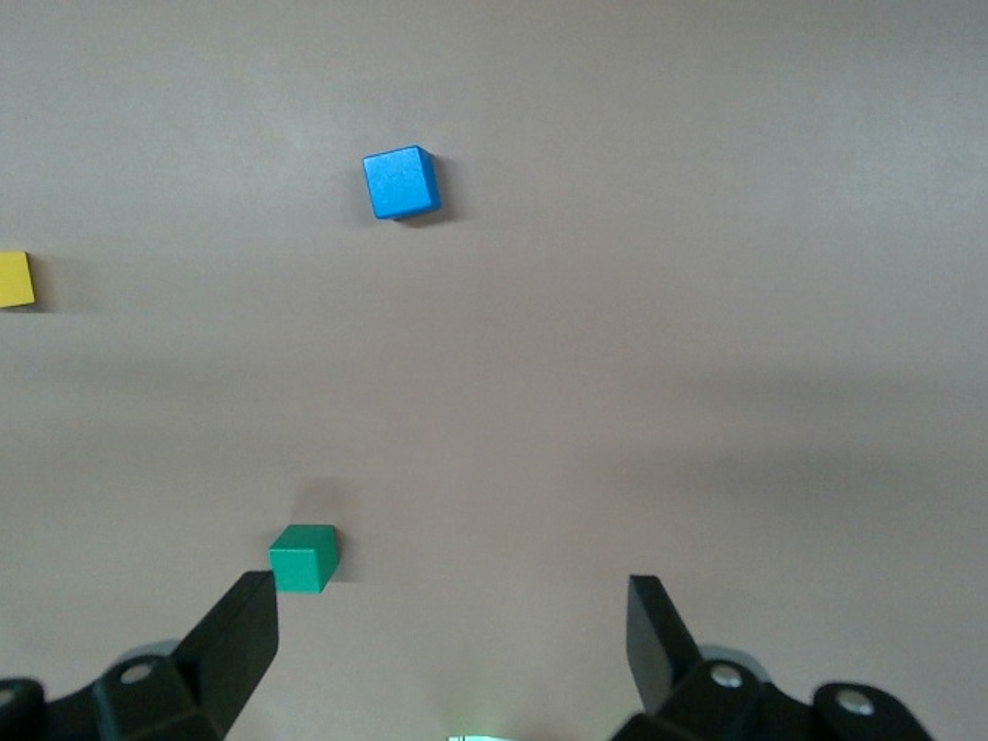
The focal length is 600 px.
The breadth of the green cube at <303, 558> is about 2.7 inches.
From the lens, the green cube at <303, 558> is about 22.7 inches away.
